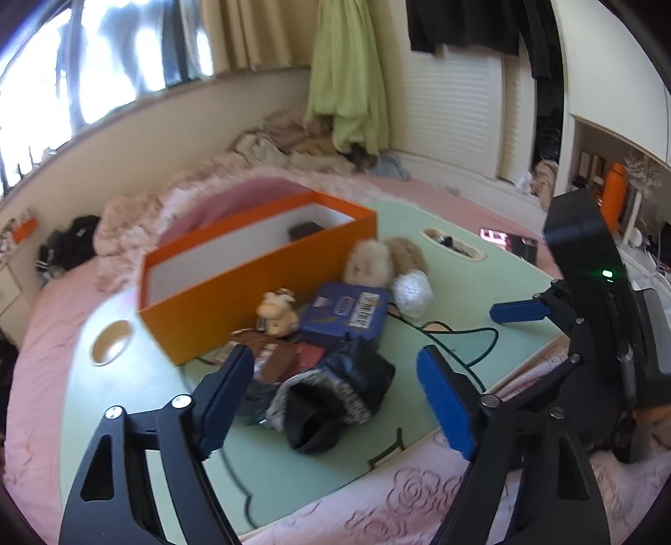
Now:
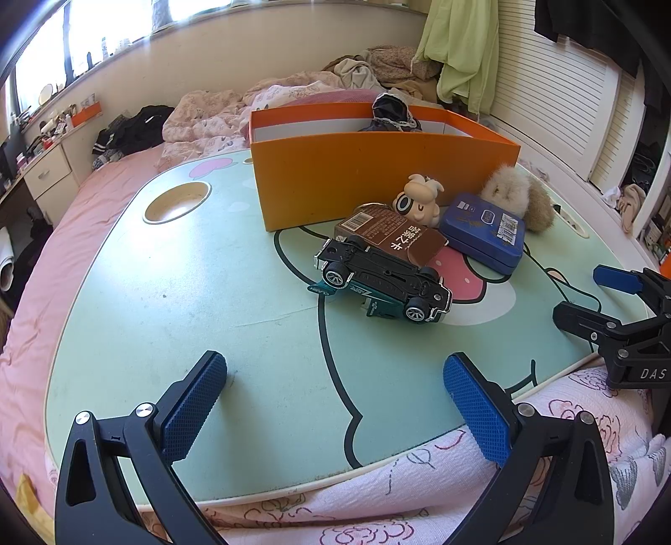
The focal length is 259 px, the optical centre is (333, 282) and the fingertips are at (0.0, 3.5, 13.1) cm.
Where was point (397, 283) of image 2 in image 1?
[250, 404]
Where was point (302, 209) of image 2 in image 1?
[194, 344]
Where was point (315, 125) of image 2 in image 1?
[198, 253]
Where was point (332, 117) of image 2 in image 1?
[210, 241]
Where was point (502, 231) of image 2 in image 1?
[355, 317]
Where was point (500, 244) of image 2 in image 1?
[351, 333]
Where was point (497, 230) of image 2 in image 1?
[350, 318]
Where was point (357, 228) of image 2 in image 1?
[225, 358]
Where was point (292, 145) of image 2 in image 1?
[168, 305]
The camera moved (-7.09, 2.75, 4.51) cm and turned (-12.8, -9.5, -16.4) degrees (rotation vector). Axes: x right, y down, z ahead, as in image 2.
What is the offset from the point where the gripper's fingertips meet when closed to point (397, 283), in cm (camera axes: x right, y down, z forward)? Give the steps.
Same point in image 1: (250, 404)
Lens distortion: too large to triangulate
Estimated depth: about 11.9 cm
Right of the camera = (x - centre x) * depth / focal length = (397 - 333) * 11.9 / 259 = 2.9 cm
Down from the camera = (y - centre y) * depth / focal length = (283 - 282) * 11.9 / 259 = 0.0 cm
From the fingertips = (right, down, depth) - fingertips = (2.9, 0.0, 11.9) - (0.0, 3.5, 13.1) = (2.9, -3.5, -1.2) cm
Would closing now pinch that exact spot? no
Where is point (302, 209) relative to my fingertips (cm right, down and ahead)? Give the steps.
Same point in image 1: (194, 344)
Lens distortion: too large to triangulate
Estimated depth: about 17.2 cm
Right of the camera: about -2.1 cm
Down from the camera: about -5.0 cm
From the fingertips = (right, down, depth) - fingertips = (-2.1, -5.0, 17.2) - (0.0, 3.5, 13.1) = (-2.1, -8.5, 4.1) cm
Would closing now pinch that exact spot? no
